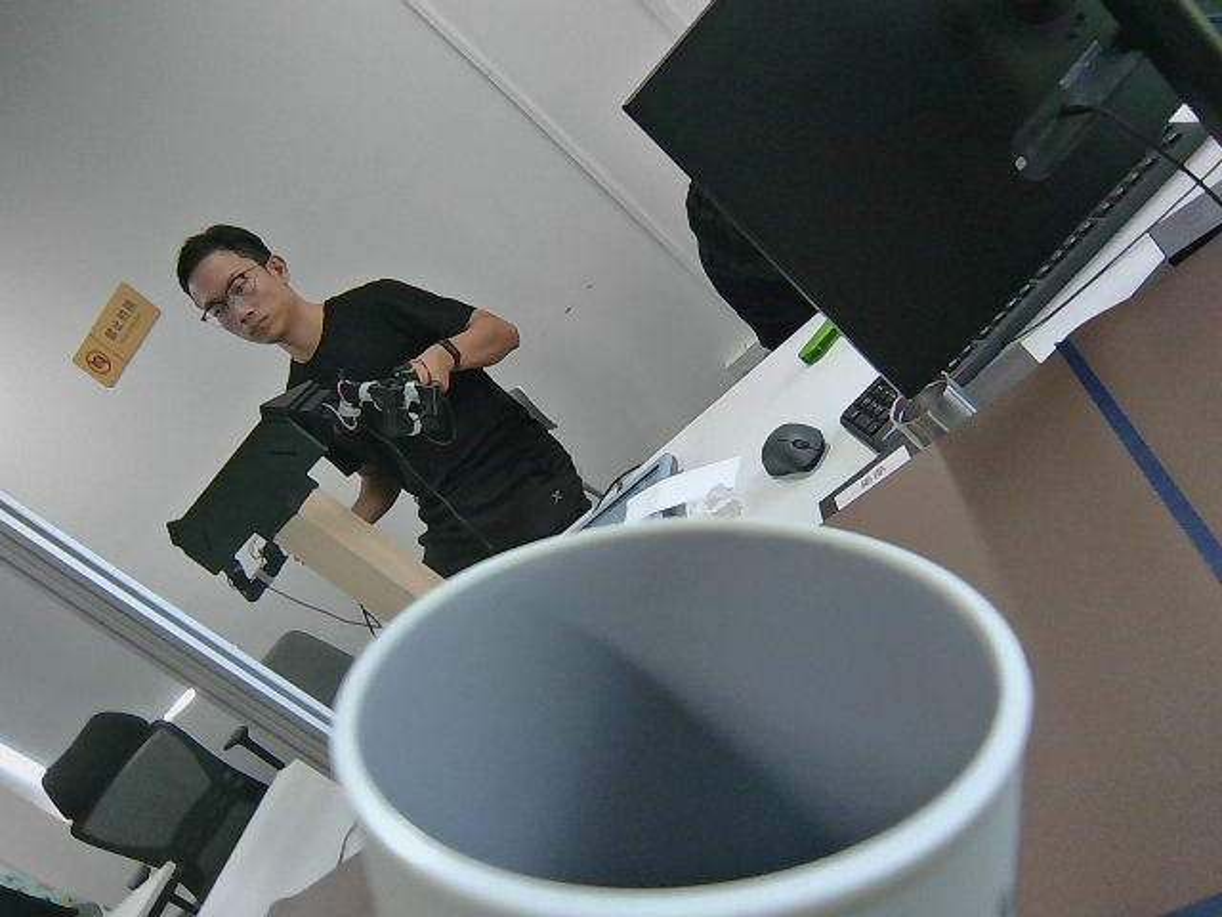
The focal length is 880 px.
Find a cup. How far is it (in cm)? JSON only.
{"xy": [684, 717], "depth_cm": 14.9}
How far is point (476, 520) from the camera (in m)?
1.892
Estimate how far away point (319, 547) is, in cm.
162.6
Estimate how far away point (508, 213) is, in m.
2.582
